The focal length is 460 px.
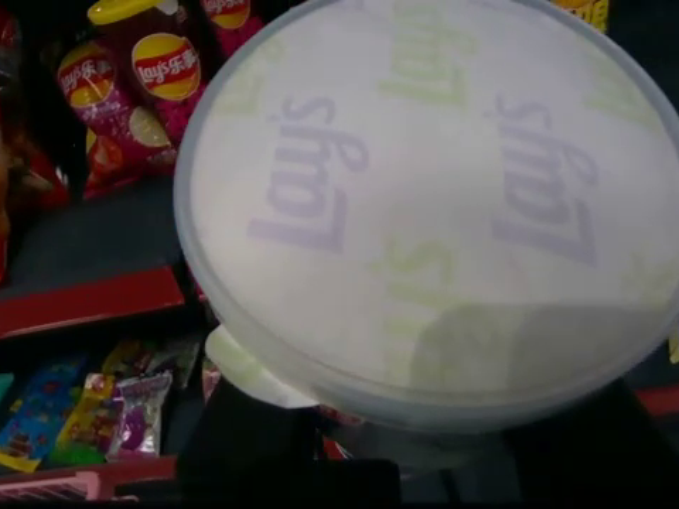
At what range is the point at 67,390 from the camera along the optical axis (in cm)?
95.7

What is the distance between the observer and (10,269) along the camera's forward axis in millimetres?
540

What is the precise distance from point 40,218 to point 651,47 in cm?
75.3

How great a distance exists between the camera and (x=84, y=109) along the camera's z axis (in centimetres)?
55.8

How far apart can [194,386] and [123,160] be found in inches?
18.72

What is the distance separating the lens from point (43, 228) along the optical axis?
597mm

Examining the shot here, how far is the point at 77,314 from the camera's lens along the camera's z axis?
0.480 m

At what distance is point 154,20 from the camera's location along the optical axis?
0.339 meters

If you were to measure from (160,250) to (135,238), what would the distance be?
0.182 ft

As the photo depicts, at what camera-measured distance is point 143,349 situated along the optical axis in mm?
980

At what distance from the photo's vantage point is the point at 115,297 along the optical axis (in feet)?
1.527

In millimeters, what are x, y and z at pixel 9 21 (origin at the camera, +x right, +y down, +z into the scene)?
(-410, -290, 609)

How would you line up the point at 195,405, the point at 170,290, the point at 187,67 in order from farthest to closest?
the point at 195,405
the point at 170,290
the point at 187,67

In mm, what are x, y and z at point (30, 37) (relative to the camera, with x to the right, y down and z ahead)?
(-394, -278, 623)

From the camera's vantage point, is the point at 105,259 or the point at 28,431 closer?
the point at 105,259

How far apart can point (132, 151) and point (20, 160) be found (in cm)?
16.8

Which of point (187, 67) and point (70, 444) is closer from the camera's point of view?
point (187, 67)

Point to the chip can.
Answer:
(384, 382)
